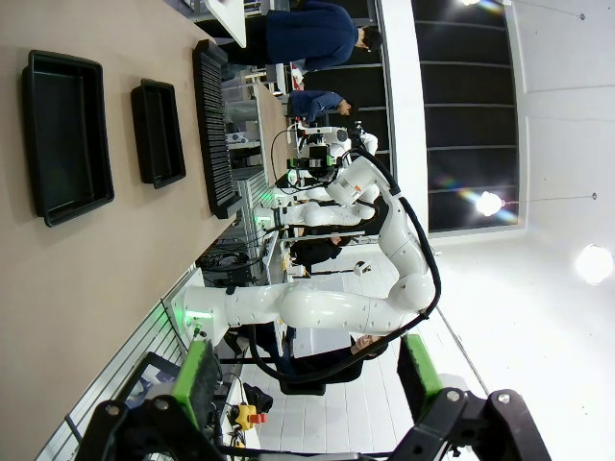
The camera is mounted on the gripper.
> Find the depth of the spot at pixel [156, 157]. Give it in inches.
23.4
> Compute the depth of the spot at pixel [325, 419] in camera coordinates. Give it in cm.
278.9
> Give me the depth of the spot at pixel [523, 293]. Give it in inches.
153.7
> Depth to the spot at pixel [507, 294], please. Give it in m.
3.994
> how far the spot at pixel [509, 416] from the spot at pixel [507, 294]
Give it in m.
4.738
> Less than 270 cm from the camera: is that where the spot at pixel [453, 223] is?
no
